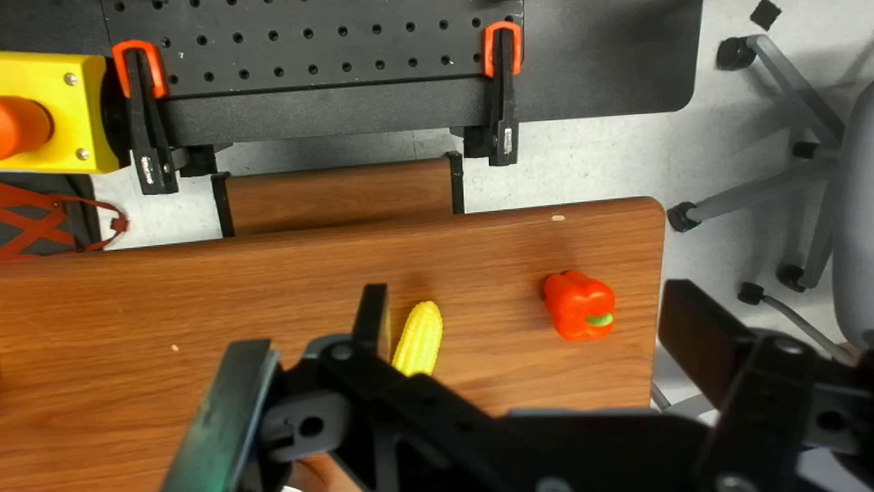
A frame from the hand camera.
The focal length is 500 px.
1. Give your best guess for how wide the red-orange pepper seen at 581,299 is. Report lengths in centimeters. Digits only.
5.2
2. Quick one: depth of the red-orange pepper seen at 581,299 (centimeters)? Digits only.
37.8
